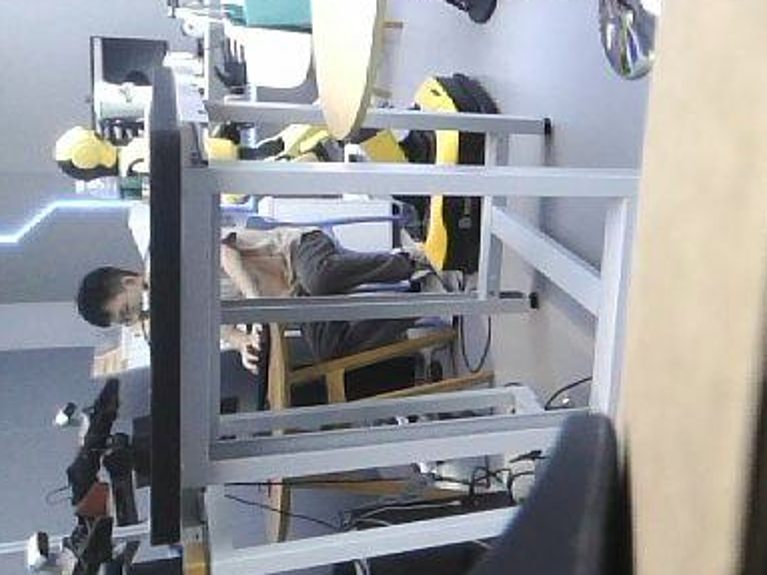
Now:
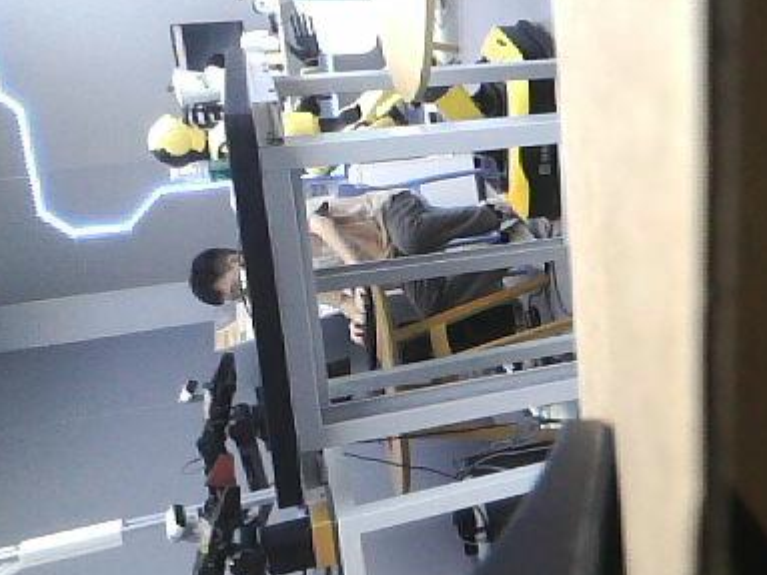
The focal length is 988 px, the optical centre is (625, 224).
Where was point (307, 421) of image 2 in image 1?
[193, 456]
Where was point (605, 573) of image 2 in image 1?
on the gripper
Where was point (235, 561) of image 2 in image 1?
out of view
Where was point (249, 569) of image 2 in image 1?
out of view
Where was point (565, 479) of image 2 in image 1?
on the gripper
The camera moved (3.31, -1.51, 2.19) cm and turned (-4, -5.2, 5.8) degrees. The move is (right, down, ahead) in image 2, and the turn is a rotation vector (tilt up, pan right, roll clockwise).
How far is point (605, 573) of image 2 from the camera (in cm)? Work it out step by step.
Match in image 1: it moves with the camera, so can't triangulate
Depth ≈ 8.7 cm
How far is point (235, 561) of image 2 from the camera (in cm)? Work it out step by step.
Match in image 1: out of view, so can't triangulate
Depth ≈ 238.7 cm
